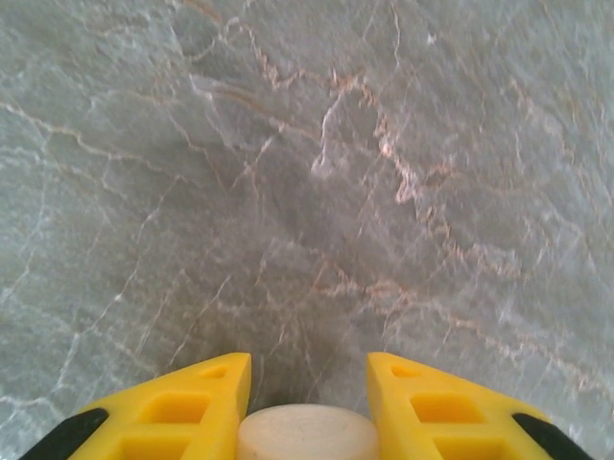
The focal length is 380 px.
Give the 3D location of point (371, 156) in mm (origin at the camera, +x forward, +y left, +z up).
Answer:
(99, -18, 20)

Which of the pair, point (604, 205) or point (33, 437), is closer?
point (33, 437)

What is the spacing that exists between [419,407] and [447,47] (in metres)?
0.091

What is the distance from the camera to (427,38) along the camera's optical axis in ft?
0.330

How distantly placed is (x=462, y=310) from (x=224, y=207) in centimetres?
7.7

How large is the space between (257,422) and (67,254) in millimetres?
54

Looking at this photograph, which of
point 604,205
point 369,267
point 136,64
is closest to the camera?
point 136,64

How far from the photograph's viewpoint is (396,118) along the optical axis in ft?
0.330

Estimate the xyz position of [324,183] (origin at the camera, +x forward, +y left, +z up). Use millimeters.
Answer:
(96, -6, 12)

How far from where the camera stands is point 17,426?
82 mm

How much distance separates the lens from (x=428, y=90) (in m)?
0.102

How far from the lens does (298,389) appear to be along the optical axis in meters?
0.101

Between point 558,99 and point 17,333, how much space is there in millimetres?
158

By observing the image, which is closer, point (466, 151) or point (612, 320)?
point (466, 151)

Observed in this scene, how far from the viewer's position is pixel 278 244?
95mm

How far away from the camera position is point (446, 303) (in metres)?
0.112

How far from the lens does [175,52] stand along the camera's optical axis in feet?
0.272

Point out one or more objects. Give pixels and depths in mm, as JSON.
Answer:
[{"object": "whitish cap", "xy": [307, 433], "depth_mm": 72}]
